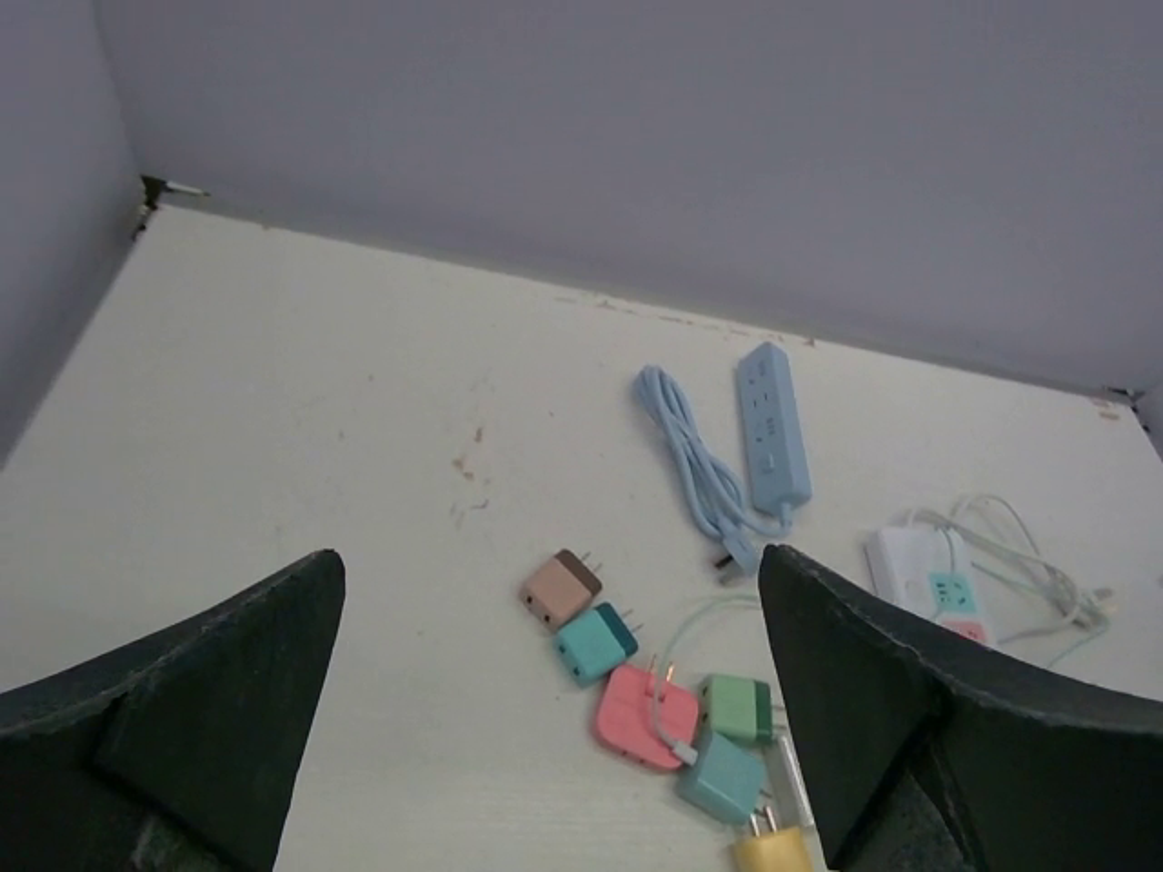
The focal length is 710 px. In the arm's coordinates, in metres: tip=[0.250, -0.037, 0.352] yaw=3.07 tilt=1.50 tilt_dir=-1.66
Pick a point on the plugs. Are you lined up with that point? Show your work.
Plugs: pixel (556, 564)
Going straight down, the gripper lands at: (431, 829)
Offset right in the picture ≈ 0.064 m
Offset up in the picture ≈ 0.166 m
Picture right, in the arm's axes = (cos(yaw), sin(yaw)) = (cos(3.07), sin(3.07)) = (-0.997, 0.072)
Picture up, in the arm's axes = (-sin(yaw), cos(yaw)) = (-0.072, -0.997)
Move = offset right * picture right + offset up * picture up = 0.064 * (-0.997, 0.072) + 0.166 * (-0.072, -0.997) = (-0.076, -0.161) m
Target = tip + move = (0.250, -0.037) + (-0.076, -0.161) = (0.174, -0.198) m
Distance to move = sqrt((-0.076)^2 + (-0.161)^2) = 0.178 m
Lined up (within 0.02 m)? 0.178 >= 0.02, so no
